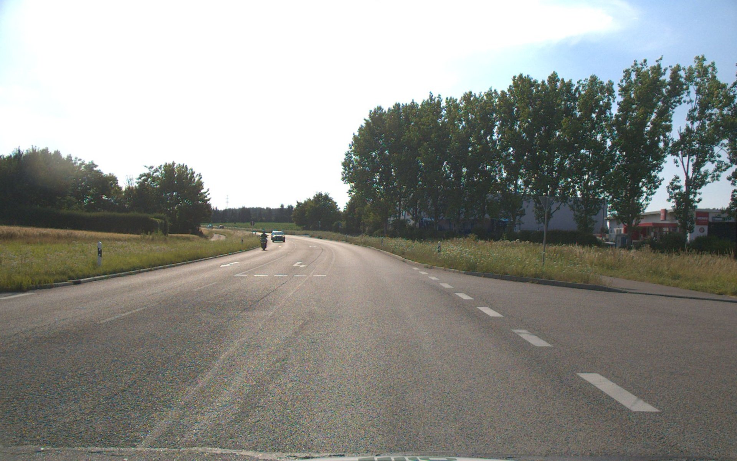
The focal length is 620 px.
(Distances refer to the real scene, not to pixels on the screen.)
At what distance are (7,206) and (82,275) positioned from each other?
4949cm

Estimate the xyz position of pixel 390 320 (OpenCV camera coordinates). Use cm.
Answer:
(29, 158, 1105)

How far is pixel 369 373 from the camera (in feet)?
22.7

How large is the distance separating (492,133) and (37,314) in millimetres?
70236

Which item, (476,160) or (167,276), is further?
(476,160)

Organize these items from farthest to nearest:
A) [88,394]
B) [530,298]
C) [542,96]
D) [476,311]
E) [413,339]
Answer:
[542,96] > [530,298] > [476,311] > [413,339] > [88,394]

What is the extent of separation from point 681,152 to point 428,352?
202 feet

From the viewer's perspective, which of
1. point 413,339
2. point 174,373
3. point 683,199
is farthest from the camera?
point 683,199

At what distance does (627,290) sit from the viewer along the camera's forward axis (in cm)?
1730

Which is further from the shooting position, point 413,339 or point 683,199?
point 683,199

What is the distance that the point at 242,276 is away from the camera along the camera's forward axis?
22040 mm

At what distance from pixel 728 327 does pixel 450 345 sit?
5.40m

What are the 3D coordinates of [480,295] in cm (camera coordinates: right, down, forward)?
(266, 164, 1555)

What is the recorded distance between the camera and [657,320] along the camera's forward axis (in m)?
11.3

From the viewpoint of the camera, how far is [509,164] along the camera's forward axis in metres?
72.2

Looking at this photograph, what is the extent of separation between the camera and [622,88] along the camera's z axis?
196 ft

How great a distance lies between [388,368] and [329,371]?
2.19 ft

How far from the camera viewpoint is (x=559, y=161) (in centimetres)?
7005

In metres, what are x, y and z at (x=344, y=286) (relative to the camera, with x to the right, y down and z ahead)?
(-0.89, 1.66, 18.11)

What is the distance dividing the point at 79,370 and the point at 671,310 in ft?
37.7

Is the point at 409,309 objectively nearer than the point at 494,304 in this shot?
Yes

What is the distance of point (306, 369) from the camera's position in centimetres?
699

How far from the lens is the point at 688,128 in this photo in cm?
5422
